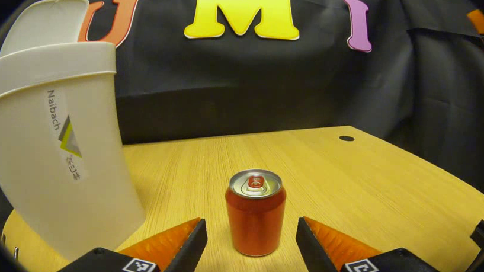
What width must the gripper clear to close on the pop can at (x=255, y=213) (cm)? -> That'd be about 5.4 centimeters.
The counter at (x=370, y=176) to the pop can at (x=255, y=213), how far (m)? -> Estimated: 0.309 meters.
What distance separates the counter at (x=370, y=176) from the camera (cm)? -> Close to 35.1 centimeters.
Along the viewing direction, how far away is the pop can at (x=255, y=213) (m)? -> It's roughly 0.160 meters from the lens.
